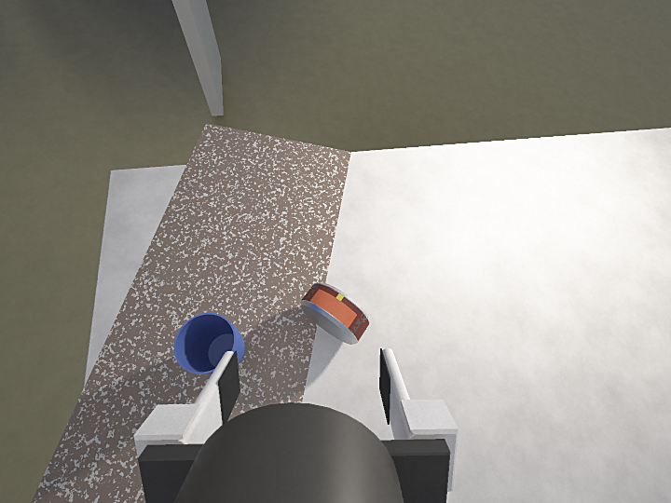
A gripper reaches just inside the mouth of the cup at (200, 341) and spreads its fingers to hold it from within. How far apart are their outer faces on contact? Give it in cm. 6 centimetres
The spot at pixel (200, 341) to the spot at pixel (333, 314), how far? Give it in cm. 16 centimetres
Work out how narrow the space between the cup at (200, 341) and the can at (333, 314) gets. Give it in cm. 8 centimetres
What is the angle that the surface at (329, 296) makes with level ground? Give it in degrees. 19 degrees
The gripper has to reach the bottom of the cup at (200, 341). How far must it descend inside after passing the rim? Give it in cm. 9 centimetres
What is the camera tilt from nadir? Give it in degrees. 24 degrees
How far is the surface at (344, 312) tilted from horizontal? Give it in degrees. 14 degrees
